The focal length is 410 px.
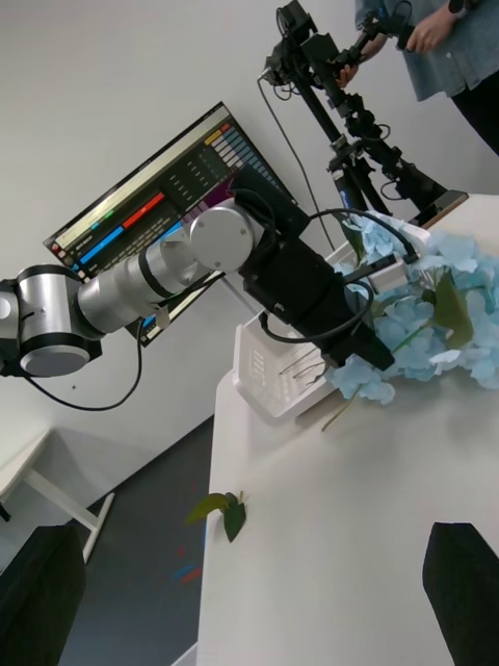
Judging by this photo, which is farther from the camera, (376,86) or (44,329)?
(376,86)

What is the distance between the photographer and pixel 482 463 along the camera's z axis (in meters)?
0.388

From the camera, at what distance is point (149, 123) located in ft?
7.143

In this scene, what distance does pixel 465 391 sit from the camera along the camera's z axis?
1.540ft

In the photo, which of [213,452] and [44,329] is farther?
[213,452]

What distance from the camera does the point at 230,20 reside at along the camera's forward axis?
2027 millimetres

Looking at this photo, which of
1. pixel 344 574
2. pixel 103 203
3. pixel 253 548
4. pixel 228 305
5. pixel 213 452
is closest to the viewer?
pixel 344 574

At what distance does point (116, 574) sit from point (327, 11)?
3.154 m

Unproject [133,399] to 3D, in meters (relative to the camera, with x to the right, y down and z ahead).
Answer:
(-0.757, 0.443, 2.799)

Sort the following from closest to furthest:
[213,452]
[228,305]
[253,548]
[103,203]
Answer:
[253,548], [213,452], [103,203], [228,305]

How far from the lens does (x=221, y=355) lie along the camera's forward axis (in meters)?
2.711

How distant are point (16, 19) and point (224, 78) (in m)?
1.035

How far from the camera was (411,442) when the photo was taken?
470 mm

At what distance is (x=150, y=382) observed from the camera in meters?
2.757

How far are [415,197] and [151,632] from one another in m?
1.915

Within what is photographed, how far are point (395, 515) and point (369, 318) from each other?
0.208 meters

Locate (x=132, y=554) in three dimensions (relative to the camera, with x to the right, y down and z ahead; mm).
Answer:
(-628, 1237, 2283)

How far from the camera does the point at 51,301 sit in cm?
48.1

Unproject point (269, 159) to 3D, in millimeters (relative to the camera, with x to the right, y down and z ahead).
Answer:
(143, -975, 2275)

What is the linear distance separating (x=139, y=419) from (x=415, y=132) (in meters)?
2.469

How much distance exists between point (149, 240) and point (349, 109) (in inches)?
51.37

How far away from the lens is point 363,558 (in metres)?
0.403

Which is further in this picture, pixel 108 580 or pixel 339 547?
pixel 108 580
